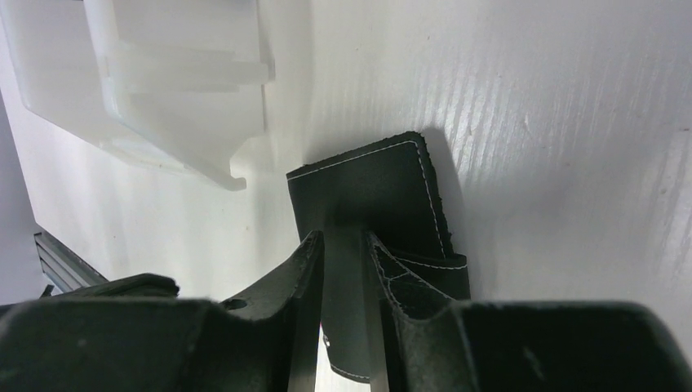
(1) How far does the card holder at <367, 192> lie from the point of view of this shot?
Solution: 5.7in
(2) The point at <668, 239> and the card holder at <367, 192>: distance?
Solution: 3.8in
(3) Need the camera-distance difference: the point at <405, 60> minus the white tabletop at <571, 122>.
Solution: 1.1in
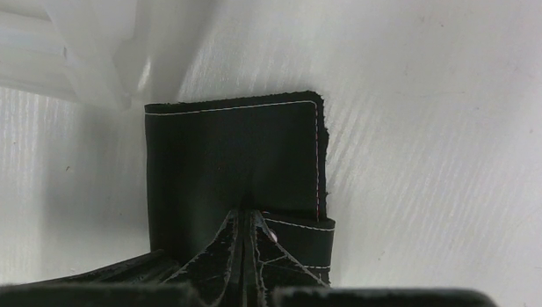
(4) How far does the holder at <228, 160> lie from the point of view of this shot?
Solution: 6.4in
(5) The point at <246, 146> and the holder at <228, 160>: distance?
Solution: 0.4in
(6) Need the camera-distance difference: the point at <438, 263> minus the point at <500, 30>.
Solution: 0.9in
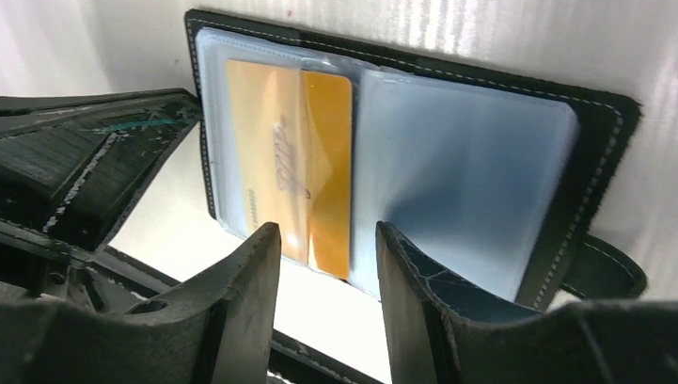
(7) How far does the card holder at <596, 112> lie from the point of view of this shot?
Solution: 4.1in
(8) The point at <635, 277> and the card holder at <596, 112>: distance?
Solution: 2.0in
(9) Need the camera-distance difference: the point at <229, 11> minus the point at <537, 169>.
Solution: 1.5in
